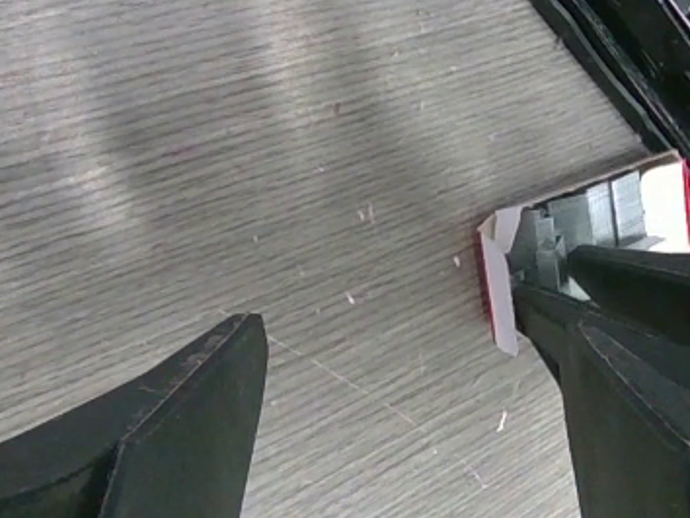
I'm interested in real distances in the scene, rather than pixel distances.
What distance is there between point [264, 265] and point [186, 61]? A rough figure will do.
The distance of point [264, 265] from point [186, 61] is about 5 cm.
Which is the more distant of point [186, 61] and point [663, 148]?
Between point [186, 61] and point [663, 148], the object deeper in the scene is point [663, 148].
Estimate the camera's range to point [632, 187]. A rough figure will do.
From the viewpoint of this photo, point [632, 187] is 23 cm away.
